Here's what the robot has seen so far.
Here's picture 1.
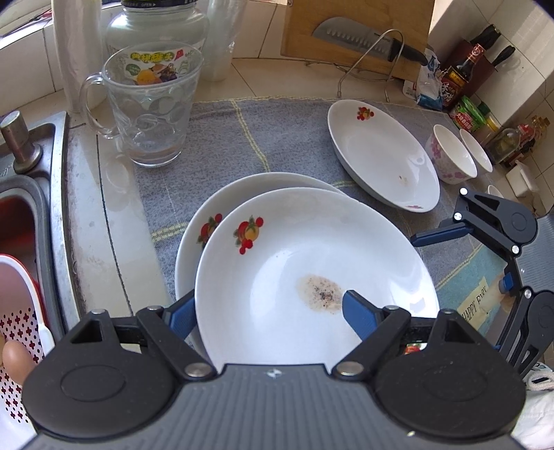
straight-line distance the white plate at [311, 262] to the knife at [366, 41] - 37cm.
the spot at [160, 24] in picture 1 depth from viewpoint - 17cm.
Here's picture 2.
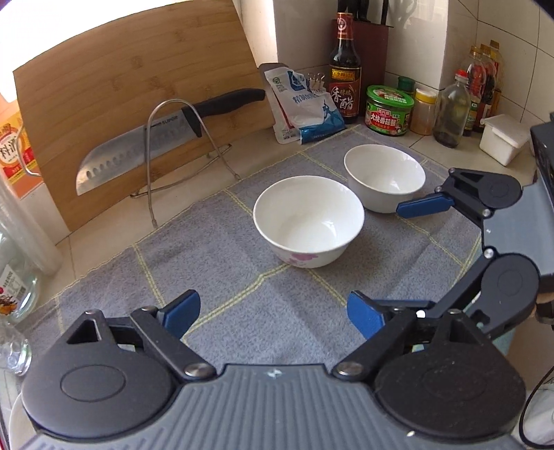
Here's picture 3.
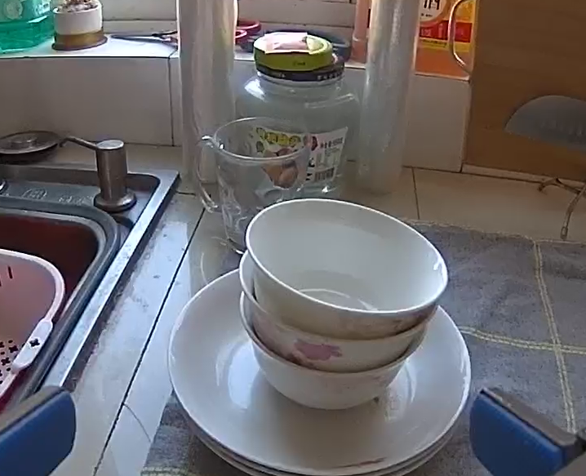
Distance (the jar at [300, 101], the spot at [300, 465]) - 33cm.
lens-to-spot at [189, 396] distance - 33cm.
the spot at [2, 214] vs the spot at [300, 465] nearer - The spot at [300, 465].
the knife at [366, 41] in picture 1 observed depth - 31cm.
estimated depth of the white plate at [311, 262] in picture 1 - 19cm.
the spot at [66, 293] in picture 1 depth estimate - 14cm.
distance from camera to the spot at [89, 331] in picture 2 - 8cm.
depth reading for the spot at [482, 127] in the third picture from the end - 54cm.
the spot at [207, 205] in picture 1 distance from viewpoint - 17cm.
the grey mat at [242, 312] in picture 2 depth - 25cm.
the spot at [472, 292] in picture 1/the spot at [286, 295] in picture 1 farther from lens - The spot at [472, 292] in picture 1.
